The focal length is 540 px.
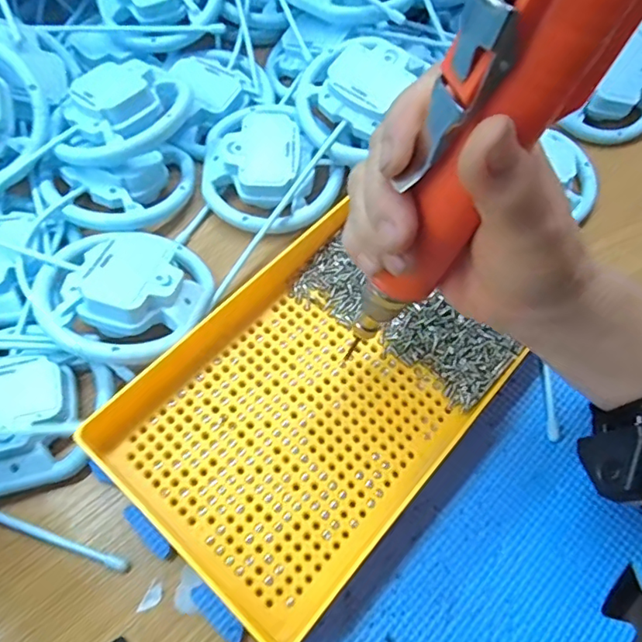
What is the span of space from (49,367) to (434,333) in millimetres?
225

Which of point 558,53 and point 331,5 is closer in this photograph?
point 558,53

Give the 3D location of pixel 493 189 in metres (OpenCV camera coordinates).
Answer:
(0.052, -0.040, 0.164)

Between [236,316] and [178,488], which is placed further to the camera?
[236,316]

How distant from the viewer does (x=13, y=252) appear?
33.5 cm

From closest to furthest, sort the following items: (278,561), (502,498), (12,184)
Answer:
(278,561)
(502,498)
(12,184)

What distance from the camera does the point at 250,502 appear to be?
11.26 inches

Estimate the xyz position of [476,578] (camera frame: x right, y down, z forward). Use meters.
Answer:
(0.081, 0.135, 0.284)

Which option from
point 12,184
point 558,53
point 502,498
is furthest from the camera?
point 12,184

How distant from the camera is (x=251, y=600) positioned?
26.5 centimetres

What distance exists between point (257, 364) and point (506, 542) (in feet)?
0.556

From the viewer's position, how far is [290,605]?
10.42 inches

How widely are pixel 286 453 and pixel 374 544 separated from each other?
0.065 metres

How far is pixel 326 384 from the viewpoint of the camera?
1.041 ft

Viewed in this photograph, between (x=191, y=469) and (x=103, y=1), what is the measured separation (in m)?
0.383

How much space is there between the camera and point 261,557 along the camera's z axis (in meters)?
0.275

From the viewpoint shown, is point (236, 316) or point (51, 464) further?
point (236, 316)

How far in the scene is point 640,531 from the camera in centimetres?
29.9

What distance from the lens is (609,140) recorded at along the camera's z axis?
439 mm

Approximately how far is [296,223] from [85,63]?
24.1 cm

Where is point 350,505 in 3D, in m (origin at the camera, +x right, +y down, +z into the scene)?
(0.015, 0.098, 0.287)

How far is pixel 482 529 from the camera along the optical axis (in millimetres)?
294

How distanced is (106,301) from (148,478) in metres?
0.101
